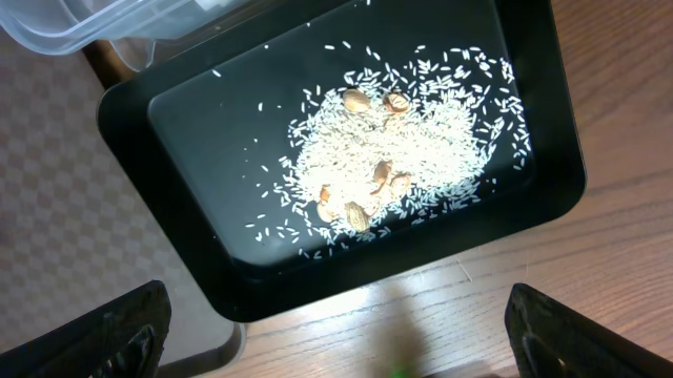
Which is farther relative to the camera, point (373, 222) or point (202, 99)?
point (373, 222)

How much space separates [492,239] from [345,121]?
128 millimetres

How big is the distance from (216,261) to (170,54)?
0.157 m

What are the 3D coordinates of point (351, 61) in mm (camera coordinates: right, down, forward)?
(13, -84, 228)

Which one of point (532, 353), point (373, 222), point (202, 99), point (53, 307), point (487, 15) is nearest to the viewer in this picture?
point (532, 353)

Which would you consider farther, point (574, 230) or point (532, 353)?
point (574, 230)

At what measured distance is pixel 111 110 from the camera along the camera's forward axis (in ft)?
0.697

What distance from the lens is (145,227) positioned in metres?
0.276

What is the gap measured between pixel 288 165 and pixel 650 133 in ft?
0.853

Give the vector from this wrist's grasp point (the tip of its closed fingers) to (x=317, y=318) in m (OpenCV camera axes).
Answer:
(-0.014, 0.084, 0.212)

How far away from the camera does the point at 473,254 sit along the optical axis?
279mm

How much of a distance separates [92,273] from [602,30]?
1.407ft

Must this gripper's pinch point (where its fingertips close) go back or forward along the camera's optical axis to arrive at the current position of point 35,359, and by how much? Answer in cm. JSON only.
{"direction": "back", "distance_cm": 3.8}

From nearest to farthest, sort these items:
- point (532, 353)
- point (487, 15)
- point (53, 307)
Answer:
point (532, 353), point (487, 15), point (53, 307)

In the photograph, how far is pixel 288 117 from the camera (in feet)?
0.794

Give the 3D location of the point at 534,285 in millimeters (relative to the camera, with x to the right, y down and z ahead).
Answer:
(171, 83, 287)

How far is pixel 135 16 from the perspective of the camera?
139mm

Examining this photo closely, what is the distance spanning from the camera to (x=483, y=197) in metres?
0.259

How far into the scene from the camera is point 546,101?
21.4 cm

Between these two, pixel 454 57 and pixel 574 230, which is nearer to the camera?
pixel 454 57

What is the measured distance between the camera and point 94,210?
273 mm

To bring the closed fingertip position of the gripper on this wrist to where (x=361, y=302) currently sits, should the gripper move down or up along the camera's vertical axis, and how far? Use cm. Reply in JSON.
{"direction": "down", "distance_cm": 6.7}

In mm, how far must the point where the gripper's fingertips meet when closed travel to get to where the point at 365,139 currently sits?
165

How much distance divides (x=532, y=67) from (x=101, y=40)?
28.5 centimetres

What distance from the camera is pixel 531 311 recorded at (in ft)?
0.275

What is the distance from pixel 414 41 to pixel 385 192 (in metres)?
0.106

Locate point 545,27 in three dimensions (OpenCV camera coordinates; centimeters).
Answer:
(11.8, -8.9, 18.9)
